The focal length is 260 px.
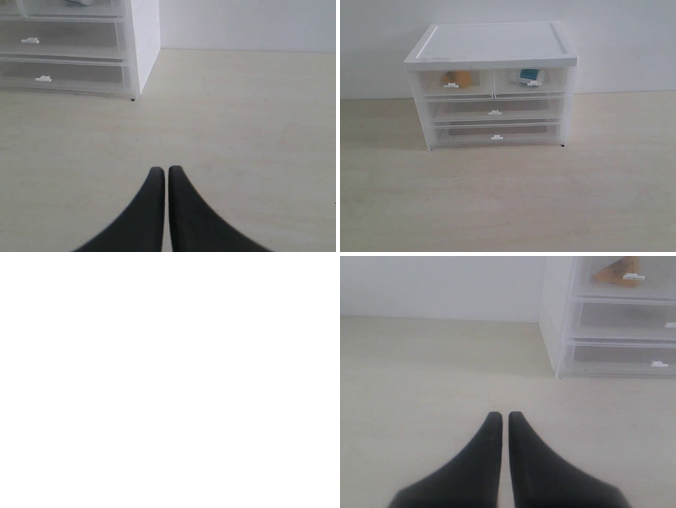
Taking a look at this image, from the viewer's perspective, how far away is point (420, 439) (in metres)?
0.333

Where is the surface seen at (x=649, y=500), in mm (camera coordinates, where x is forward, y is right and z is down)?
(281, 154, 140)

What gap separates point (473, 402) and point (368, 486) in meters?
0.172

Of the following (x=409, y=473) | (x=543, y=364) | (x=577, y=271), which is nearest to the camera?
(x=409, y=473)

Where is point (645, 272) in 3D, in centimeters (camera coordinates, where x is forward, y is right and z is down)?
(38.0, 20.1, -14.3)

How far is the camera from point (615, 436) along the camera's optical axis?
1.172 ft

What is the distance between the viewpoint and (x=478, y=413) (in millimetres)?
379

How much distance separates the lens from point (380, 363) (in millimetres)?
476

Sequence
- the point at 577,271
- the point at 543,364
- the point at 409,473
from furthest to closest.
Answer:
1. the point at 543,364
2. the point at 577,271
3. the point at 409,473

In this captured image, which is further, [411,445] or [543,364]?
[543,364]

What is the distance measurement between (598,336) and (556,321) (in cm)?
7.7

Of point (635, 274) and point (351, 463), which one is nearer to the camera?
point (351, 463)

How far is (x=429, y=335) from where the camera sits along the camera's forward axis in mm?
585

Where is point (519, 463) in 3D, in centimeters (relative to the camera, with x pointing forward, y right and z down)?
(7.3, 0.4, 2.6)

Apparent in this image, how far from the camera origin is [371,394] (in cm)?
40.3

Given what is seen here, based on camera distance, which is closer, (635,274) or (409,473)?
(409,473)

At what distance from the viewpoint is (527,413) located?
38.6 cm

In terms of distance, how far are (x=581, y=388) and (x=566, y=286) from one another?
0.171m

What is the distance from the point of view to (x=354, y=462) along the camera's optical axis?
0.984 ft

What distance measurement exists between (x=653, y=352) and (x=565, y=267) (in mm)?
208

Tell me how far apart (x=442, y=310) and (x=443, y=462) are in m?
0.442

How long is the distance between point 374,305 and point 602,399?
0.569 meters

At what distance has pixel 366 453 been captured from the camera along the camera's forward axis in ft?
1.021
